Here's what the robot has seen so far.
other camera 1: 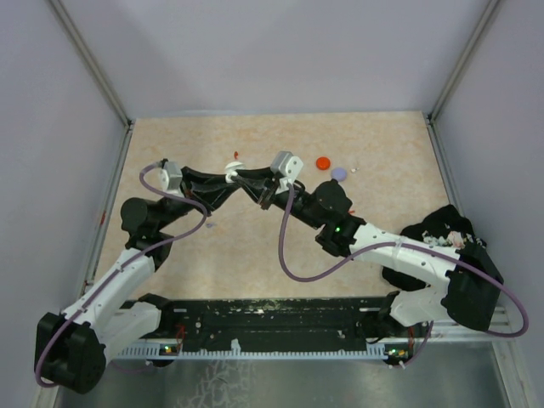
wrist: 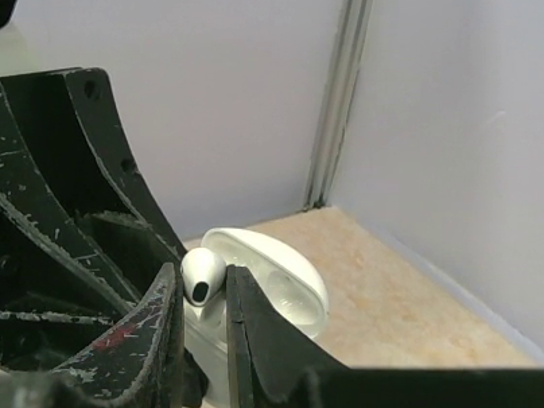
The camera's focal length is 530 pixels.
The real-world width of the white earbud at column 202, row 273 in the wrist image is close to 11 millimetres.
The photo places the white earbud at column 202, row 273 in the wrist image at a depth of 136 millimetres.
